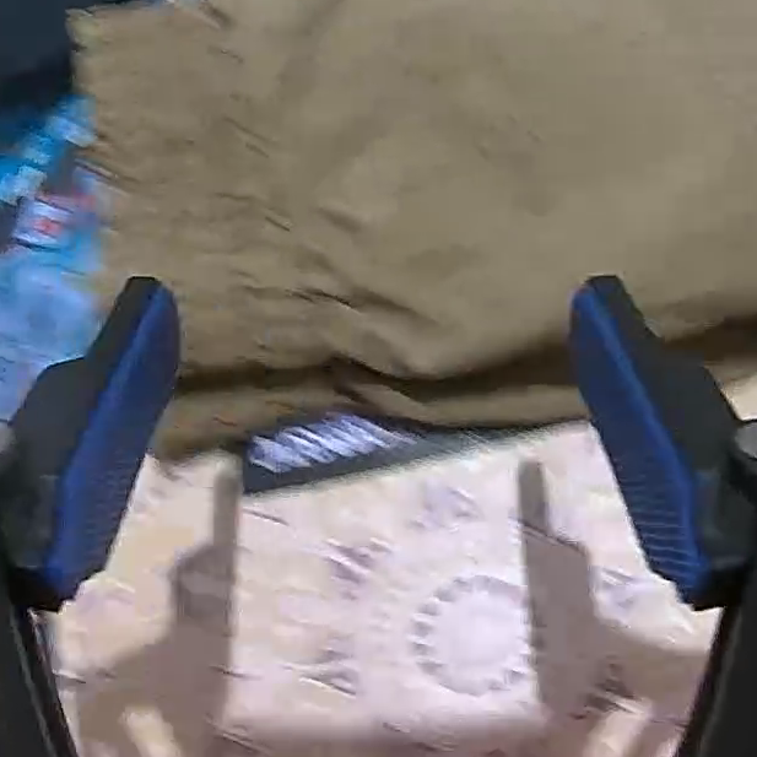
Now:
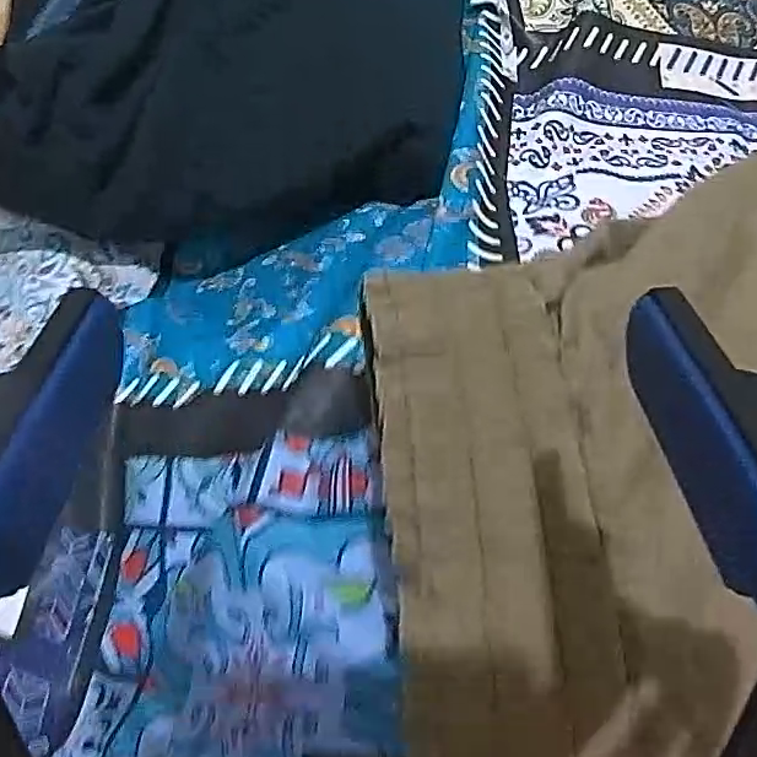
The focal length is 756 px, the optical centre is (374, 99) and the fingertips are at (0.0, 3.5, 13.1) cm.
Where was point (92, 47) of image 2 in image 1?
out of view
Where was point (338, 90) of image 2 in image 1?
out of view
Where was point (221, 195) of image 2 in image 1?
[6, 66]
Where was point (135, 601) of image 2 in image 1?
out of view
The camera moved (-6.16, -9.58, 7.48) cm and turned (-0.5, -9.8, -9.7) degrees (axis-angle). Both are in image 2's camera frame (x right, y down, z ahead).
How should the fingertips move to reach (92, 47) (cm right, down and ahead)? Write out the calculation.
Same point in image 1: out of view, so can't triangulate
Depth: about 34.8 cm
Right of the camera: about -13.7 cm
Down from the camera: about -2.5 cm
Offset = (right, down, depth) - fingertips = (-13.7, -2.5, 34.8) - (0.0, 3.5, 13.1) = (-13.7, -6.0, 21.7) cm
Between the fingers? no
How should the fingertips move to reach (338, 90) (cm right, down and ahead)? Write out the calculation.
Same point in image 1: out of view, so can't triangulate
Depth: about 36.2 cm
Right of the camera = (x - centre x) * depth / focal length = (338 - 374) * 36.2 / 756 = -1.7 cm
Down from the camera = (y - centre y) * depth / focal length = (90 - 99) * 36.2 / 756 = -0.4 cm
Offset = (right, down, depth) - fingertips = (-1.7, -0.4, 36.2) - (0.0, 3.5, 13.1) = (-1.7, -3.9, 23.1) cm
Between the fingers? no
